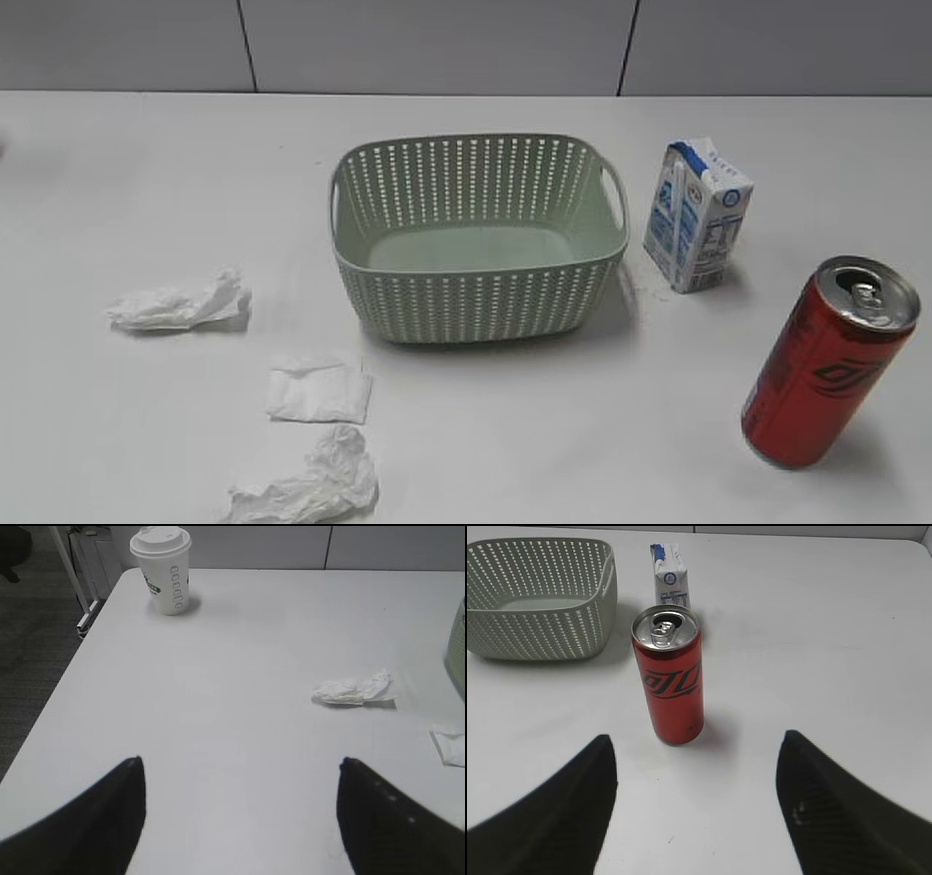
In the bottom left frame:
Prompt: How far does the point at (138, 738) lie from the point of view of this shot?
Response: approximately 423 millimetres

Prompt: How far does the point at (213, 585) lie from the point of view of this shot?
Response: approximately 651 millimetres

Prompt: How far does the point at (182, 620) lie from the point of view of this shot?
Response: approximately 580 millimetres

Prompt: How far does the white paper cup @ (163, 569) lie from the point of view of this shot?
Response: approximately 516 millimetres

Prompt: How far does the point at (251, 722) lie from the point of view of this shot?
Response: approximately 437 millimetres

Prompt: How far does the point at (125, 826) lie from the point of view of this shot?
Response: approximately 102 millimetres

